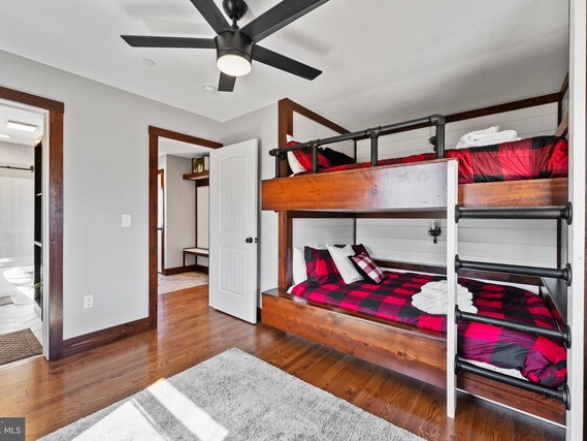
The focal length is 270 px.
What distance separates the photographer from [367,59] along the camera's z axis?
7.41 ft

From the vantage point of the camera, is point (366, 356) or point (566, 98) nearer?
point (366, 356)

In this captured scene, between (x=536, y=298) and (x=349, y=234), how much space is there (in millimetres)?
2077

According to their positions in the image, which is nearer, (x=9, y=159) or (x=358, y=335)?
(x=358, y=335)

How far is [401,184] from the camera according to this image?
1917mm

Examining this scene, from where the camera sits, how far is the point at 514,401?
61.6 inches

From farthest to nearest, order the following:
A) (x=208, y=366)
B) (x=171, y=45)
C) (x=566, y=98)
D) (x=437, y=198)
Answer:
(x=566, y=98) → (x=208, y=366) → (x=437, y=198) → (x=171, y=45)

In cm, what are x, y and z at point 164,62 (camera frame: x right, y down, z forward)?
(-107, -131, 224)

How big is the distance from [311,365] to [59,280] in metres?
2.25

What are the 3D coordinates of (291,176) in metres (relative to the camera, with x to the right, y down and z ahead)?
(-0.03, -0.43, 2.64)

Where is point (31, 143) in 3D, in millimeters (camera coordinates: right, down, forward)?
(-4080, -1202, 4121)

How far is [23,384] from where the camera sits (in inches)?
73.8

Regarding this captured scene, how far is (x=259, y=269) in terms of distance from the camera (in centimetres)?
322

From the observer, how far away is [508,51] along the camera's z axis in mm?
2151

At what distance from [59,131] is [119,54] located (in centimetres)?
85

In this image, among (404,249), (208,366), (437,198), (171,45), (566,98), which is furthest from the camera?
(404,249)

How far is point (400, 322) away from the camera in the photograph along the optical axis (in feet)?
6.58

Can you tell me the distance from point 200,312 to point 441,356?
266cm

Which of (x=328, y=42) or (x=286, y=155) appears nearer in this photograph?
(x=328, y=42)

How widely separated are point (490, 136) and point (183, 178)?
5.19 metres

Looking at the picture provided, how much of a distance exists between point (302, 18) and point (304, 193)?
1258 mm

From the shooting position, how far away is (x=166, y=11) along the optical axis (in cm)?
166

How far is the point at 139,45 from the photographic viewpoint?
1.56m
